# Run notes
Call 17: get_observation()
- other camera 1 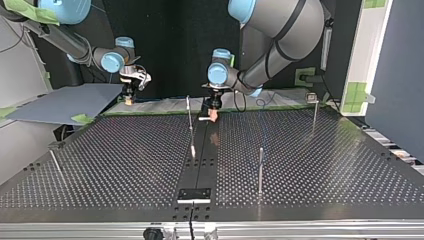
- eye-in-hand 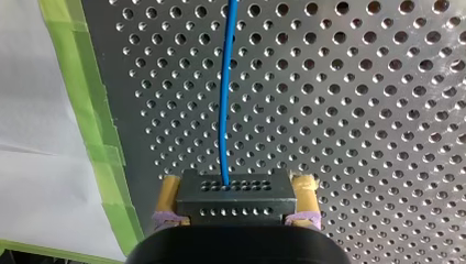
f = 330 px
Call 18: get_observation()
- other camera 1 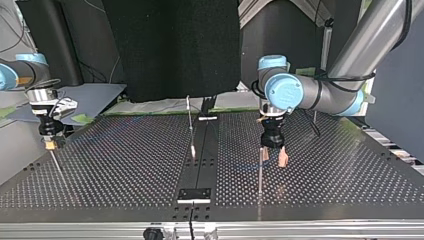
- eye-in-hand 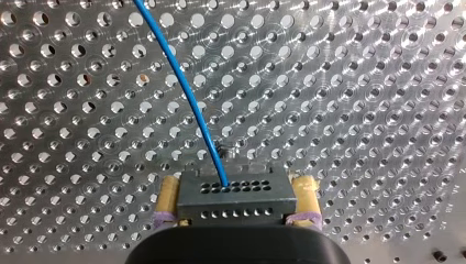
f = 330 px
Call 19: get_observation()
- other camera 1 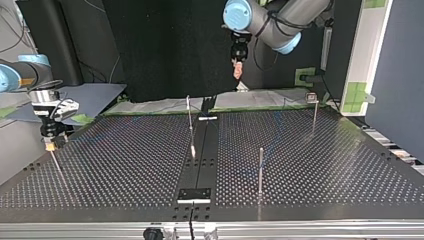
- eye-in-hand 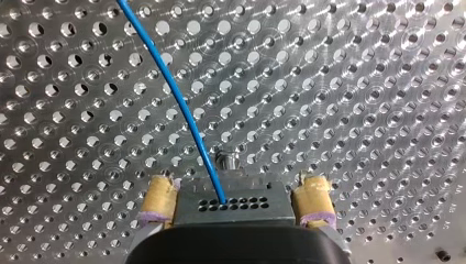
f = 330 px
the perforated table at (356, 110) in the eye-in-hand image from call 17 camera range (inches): 10.5
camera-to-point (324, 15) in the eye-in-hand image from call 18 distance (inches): 8.8
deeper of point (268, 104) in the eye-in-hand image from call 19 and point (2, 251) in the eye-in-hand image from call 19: point (2, 251) in the eye-in-hand image from call 19
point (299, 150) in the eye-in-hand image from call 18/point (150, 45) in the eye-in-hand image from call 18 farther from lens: point (299, 150) in the eye-in-hand image from call 18
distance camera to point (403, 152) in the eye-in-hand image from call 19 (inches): 10.6
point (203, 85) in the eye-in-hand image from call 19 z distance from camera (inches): 9.2
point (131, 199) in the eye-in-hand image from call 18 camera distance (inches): 10.9
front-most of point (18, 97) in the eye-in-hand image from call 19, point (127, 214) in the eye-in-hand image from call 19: point (18, 97) in the eye-in-hand image from call 19
